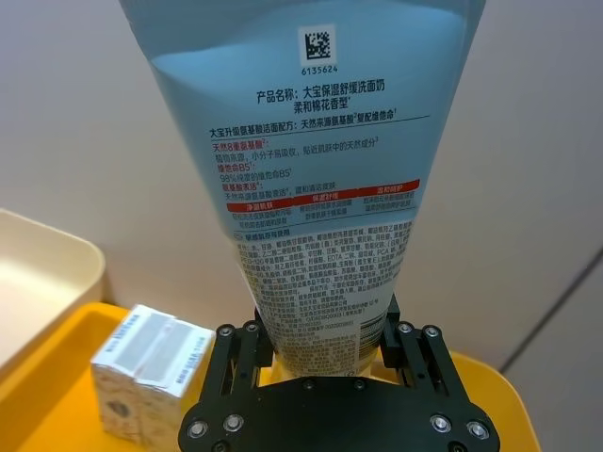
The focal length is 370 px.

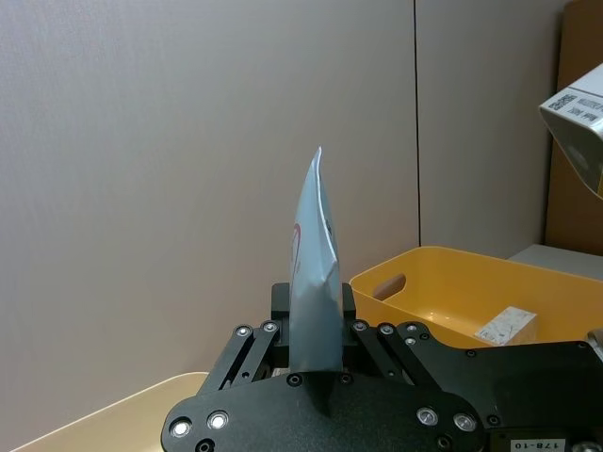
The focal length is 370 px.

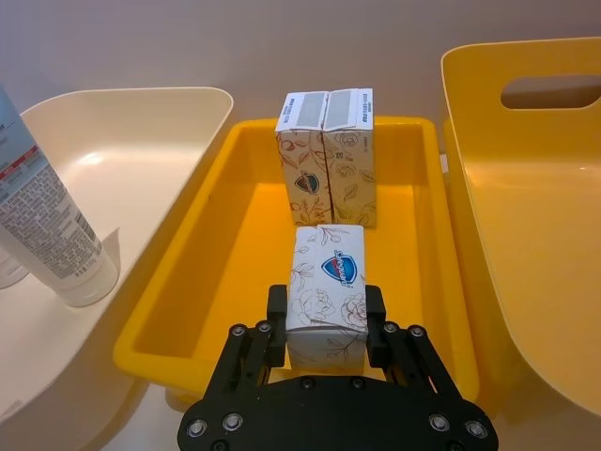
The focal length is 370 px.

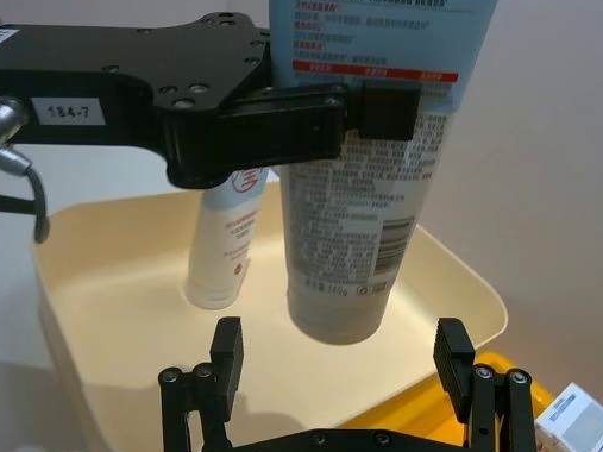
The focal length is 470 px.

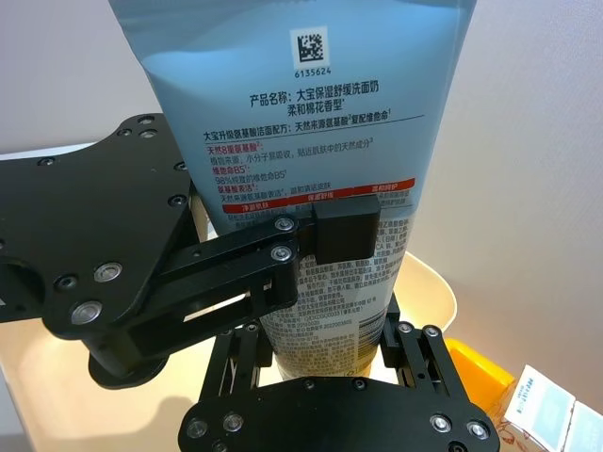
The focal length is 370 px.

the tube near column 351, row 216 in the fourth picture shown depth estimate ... 16.6 cm
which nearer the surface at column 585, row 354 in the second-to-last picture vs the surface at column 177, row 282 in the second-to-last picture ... the surface at column 585, row 354 in the second-to-last picture
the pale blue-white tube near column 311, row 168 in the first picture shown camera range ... 9.1 cm
